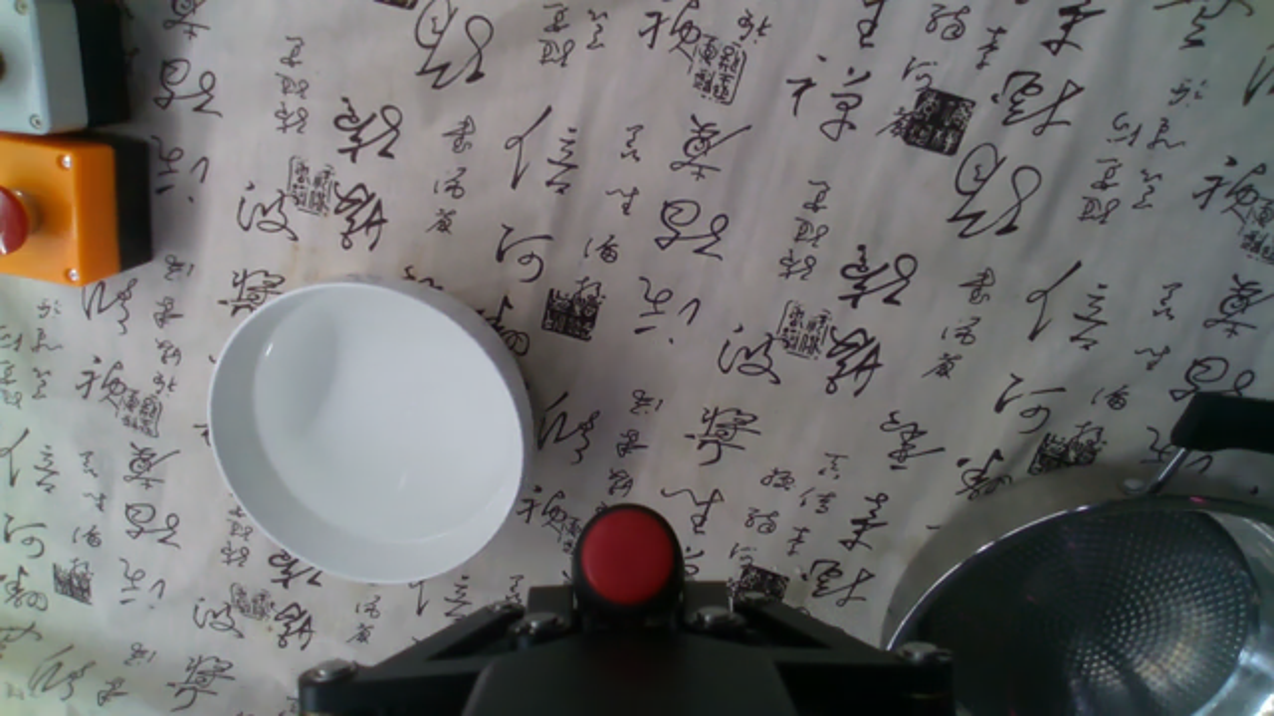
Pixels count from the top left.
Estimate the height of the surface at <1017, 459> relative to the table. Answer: approx. 0.0 cm
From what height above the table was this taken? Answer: approx. 51.1 cm
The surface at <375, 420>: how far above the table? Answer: approx. 1.8 cm
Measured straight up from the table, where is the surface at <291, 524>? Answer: approx. 5.5 cm
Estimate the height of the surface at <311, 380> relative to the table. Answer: approx. 2.7 cm
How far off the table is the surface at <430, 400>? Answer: approx. 1.6 cm
